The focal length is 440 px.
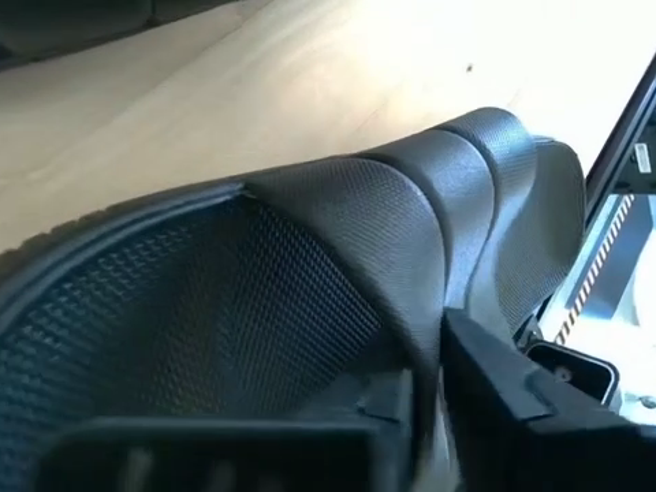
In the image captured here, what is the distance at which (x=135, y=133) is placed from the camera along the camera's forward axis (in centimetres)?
11.7

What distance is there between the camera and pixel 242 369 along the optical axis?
10.2cm

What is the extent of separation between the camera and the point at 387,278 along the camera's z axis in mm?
97

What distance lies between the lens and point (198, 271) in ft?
0.34

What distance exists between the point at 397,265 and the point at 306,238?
0.070ft

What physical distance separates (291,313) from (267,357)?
0.45 inches

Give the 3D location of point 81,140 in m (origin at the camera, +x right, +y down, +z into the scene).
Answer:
(-0.058, -0.025, 0.110)

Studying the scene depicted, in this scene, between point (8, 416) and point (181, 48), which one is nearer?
point (8, 416)

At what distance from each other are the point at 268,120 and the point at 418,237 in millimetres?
63

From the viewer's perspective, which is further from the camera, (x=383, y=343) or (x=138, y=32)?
(x=138, y=32)

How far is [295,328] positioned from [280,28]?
9.4 cm

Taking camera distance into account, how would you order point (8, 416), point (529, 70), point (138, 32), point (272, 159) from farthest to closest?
point (529, 70) > point (272, 159) > point (138, 32) > point (8, 416)

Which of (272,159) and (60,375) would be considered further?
(272,159)

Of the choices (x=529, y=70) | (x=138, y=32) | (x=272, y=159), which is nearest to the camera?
(x=138, y=32)

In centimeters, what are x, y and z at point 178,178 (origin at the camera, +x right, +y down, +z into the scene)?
(-4.0, -1.8, 12.5)

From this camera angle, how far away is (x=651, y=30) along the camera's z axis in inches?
13.12

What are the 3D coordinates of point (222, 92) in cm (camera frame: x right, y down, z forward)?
(-3.0, -4.4, 13.0)

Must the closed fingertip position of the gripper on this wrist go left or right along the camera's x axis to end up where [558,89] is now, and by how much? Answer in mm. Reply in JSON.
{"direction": "right", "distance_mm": 117}

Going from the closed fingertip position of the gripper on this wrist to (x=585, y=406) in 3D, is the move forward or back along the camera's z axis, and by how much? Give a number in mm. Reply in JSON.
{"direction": "back", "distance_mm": 51}

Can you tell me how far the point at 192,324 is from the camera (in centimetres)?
10.3

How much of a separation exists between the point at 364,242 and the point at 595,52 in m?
0.28

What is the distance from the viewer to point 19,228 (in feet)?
0.34

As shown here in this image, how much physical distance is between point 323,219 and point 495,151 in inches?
3.05

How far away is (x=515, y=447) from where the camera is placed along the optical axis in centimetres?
5.5

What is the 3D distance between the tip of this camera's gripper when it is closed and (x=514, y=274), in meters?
0.07

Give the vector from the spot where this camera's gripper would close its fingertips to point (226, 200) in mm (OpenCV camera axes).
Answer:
(-45, -31, 2)

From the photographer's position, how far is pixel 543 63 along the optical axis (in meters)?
0.24
